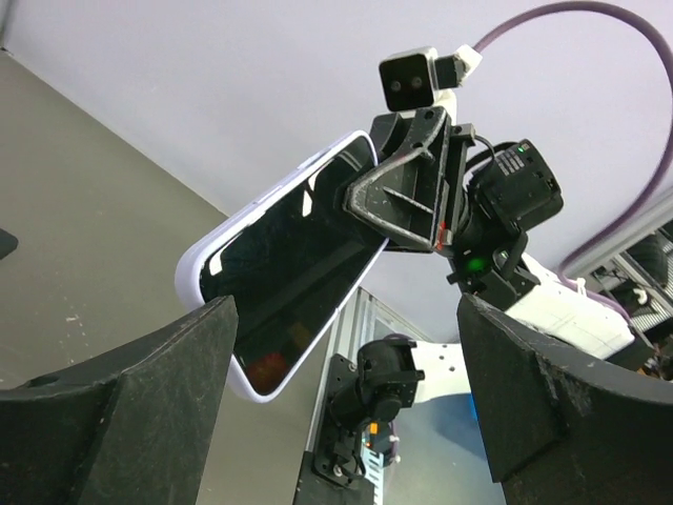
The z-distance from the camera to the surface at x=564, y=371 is 7.8 cm.
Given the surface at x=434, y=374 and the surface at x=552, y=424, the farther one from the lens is the surface at x=434, y=374.
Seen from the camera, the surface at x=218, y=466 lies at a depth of 43.3 cm.
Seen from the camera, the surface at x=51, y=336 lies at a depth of 40.7 cm.
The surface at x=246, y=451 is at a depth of 46.5 cm.
